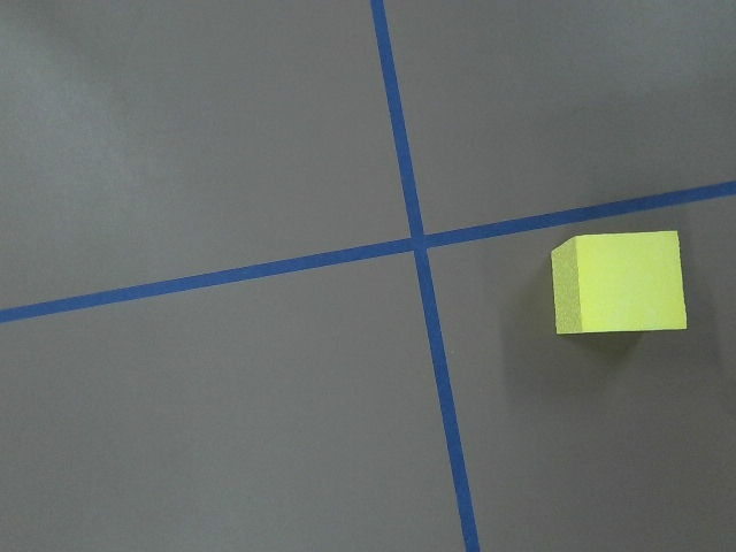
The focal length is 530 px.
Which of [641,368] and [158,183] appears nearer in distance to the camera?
[641,368]

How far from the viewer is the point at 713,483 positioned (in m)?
0.369

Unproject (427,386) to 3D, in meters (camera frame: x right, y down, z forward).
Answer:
(0.043, 0.080, 0.391)

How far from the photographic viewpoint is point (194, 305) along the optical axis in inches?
16.15

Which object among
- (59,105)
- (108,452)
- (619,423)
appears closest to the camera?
(619,423)

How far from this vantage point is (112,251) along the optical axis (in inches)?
16.52

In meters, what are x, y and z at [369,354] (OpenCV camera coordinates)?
(0.001, 0.057, 0.396)

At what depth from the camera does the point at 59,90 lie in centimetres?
43.6

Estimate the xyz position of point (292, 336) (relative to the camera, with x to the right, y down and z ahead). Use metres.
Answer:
(-0.057, 0.044, 0.402)

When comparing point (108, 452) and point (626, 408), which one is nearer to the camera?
point (626, 408)

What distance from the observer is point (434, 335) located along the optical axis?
394mm

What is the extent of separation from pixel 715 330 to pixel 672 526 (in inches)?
5.51

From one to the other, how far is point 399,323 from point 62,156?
0.303 meters

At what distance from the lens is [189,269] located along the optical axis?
0.413 meters

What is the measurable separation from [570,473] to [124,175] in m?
0.405

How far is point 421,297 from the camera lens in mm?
397

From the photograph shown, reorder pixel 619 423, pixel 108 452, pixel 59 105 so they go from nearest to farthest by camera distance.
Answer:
pixel 619 423, pixel 108 452, pixel 59 105

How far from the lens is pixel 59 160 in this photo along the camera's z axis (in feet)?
1.411

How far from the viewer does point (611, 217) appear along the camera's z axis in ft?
1.285

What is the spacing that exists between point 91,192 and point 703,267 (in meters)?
0.468

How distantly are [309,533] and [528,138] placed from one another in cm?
33.3

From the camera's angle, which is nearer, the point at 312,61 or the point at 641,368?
the point at 641,368

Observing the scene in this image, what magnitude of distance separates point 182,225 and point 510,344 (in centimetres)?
26.5
